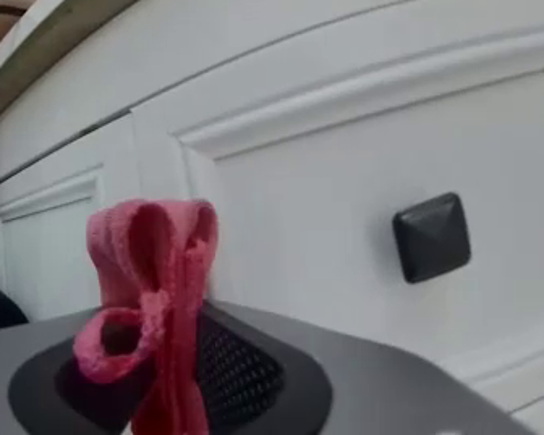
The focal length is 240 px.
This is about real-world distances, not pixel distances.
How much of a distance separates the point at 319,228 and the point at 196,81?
10.1 centimetres

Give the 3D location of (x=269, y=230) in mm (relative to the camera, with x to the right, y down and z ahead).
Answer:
(-1, 6, 123)

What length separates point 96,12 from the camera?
113 millimetres

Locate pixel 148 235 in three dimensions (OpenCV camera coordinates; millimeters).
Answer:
(-47, 8, 87)

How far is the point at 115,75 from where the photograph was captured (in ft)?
0.42

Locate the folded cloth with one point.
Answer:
[153,295]

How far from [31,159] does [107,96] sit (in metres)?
0.12

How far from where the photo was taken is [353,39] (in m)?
0.10

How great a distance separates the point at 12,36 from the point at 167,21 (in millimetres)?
179

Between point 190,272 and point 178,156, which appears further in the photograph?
point 178,156

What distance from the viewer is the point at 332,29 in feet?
0.35

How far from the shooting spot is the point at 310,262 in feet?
0.40

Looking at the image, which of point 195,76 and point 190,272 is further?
point 195,76

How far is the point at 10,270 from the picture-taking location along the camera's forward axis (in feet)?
0.57

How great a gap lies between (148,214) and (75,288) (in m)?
0.14

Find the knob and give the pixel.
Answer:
(431, 235)

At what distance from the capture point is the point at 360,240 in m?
0.12

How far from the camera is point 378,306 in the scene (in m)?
0.12
